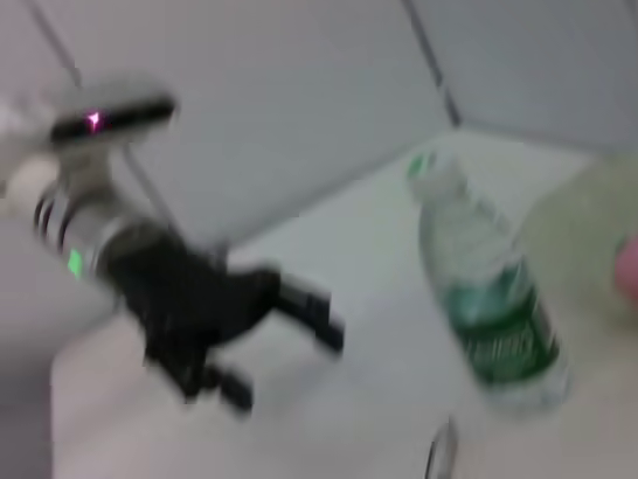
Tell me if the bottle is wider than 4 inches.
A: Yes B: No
B
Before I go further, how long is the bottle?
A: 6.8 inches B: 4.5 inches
A
